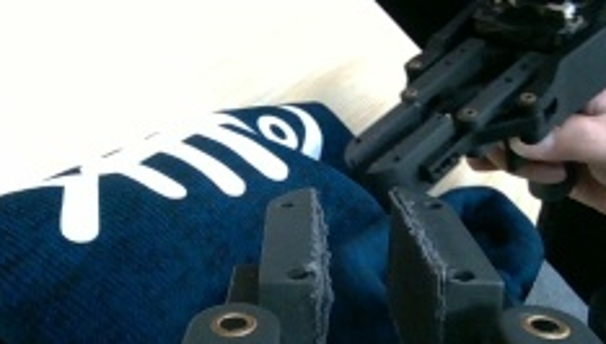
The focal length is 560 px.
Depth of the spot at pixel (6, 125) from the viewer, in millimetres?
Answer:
That's 215 mm.
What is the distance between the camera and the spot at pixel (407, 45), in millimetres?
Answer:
I'd estimate 477 mm.
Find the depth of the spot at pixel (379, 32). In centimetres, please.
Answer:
Approximately 46.1 cm.
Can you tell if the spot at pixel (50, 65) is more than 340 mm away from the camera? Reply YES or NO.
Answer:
NO
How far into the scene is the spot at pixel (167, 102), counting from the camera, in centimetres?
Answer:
Close to 27.2 cm.
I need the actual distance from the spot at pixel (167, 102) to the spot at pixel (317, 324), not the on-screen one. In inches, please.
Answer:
Approximately 8.3 in.
